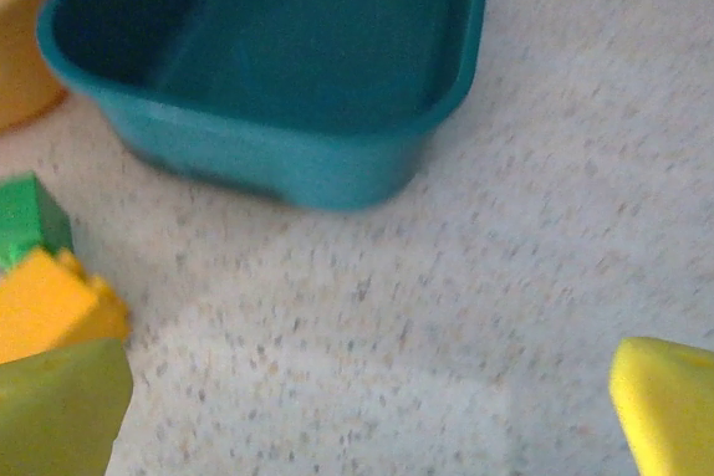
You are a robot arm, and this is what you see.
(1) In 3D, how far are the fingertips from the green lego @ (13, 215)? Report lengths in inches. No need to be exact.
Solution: 6 inches.
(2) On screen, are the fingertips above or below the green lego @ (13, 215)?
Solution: In the picture, the fingertips are below the green lego @ (13, 215).
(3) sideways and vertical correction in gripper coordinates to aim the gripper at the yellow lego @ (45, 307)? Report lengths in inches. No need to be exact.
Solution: 4 inches to the left; 1 inch down.
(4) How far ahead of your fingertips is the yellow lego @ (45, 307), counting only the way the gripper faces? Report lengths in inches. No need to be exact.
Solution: 2 inches.
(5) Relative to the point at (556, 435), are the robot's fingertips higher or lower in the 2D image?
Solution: In the 2D image, the robot's fingertips appear higher than the point at (556, 435).
